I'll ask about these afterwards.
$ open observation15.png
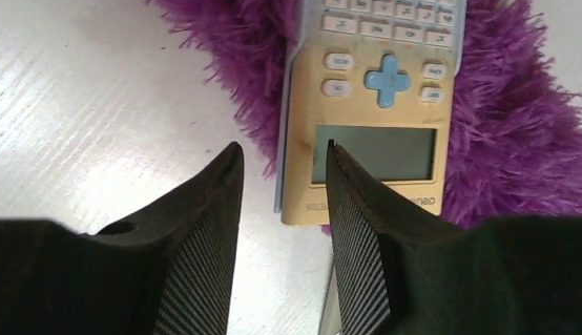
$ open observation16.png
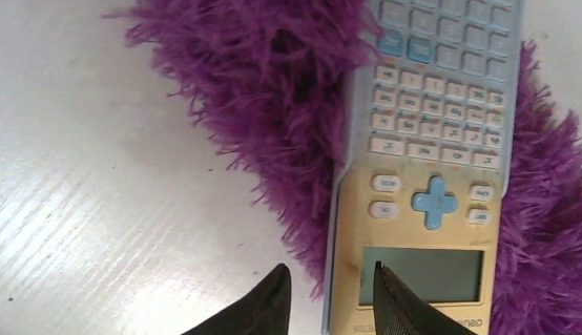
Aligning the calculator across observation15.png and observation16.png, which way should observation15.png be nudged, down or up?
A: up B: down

B: down

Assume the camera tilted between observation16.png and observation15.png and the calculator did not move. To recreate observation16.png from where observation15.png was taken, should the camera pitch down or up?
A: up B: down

A: up

